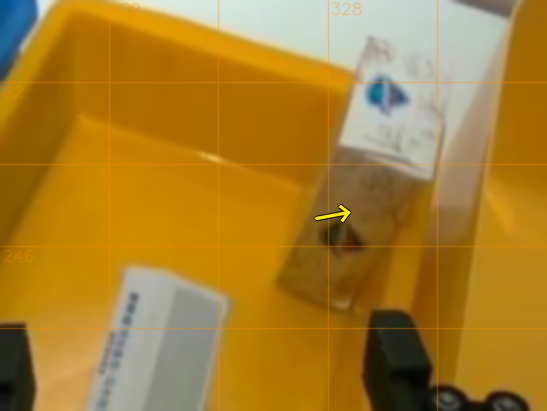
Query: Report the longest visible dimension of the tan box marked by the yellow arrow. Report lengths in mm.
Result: Approximately 111 millimeters.
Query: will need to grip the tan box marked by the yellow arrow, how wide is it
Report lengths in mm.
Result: Approximately 31 millimeters.
